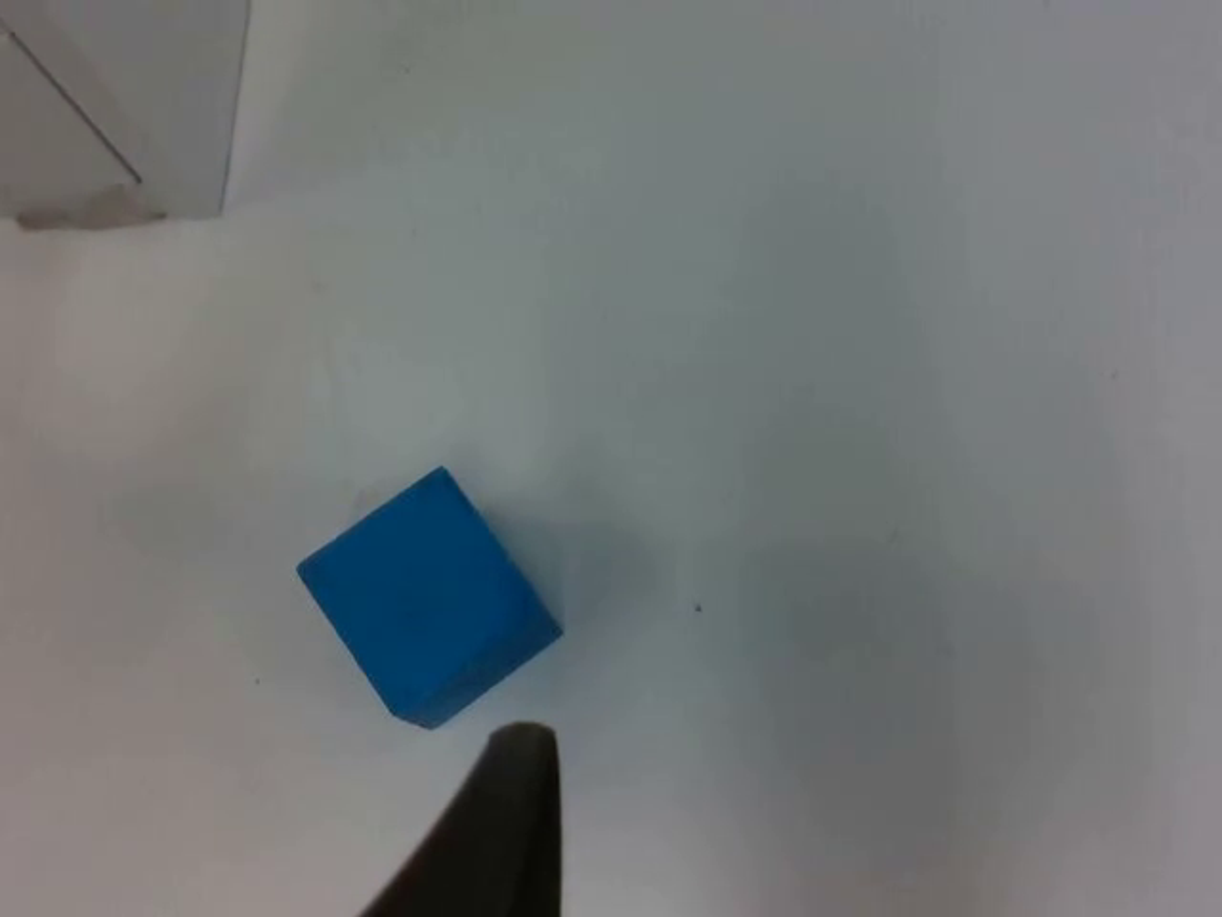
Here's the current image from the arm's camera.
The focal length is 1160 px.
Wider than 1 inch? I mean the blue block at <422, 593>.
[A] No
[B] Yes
B

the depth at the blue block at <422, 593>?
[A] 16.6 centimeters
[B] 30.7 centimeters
B

